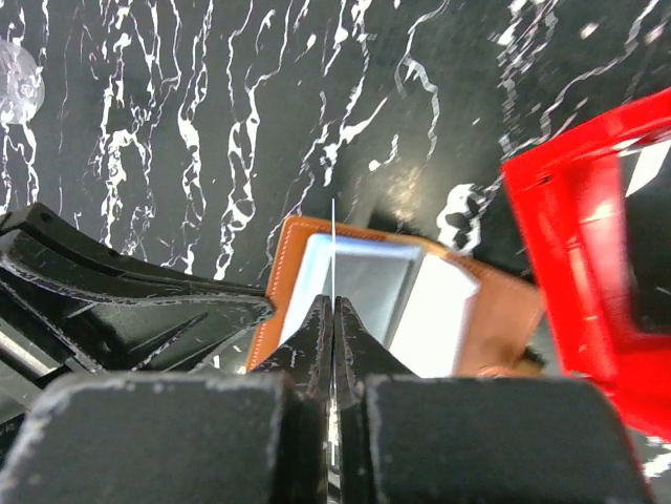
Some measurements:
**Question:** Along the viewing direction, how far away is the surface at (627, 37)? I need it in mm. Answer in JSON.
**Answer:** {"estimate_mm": 189}

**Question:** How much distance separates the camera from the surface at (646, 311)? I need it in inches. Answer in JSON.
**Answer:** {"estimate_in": 7.8}

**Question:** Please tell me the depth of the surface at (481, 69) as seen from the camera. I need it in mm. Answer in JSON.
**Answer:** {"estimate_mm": 219}

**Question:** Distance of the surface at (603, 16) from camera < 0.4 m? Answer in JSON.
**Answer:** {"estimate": true}

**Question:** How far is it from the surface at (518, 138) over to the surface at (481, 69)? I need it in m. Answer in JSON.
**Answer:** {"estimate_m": 0.042}

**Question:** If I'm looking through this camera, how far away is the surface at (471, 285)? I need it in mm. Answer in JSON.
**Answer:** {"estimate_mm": 214}

